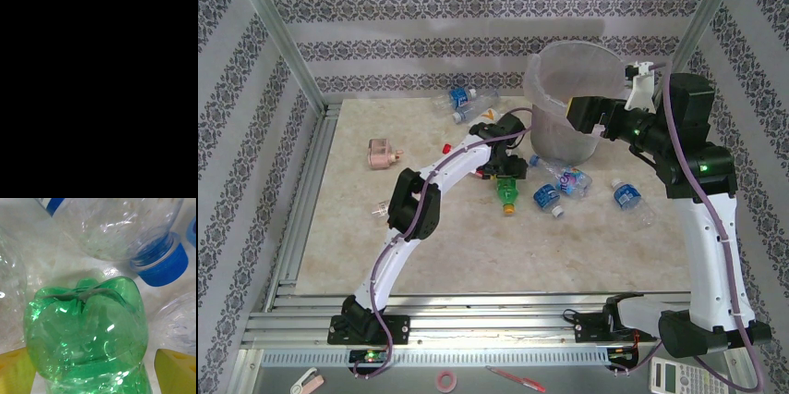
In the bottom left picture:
From the camera, point (0, 231) is more distant than point (112, 207) by 0.025 m.
Straight-line distance, point (47, 375) to point (174, 321): 0.109 m.
Looking through the camera, the blue cap at (160, 265) is about 0.090 m away.
The range from the camera to point (174, 321) is 0.136 m.
Measured from the camera, the bottle at (87, 333) is 0.068 m away.
The distance from the camera to point (83, 322) comes out to 0.068 m.
The segment joining point (184, 357) and the blue cap at (160, 265) has a length of 0.049 m.
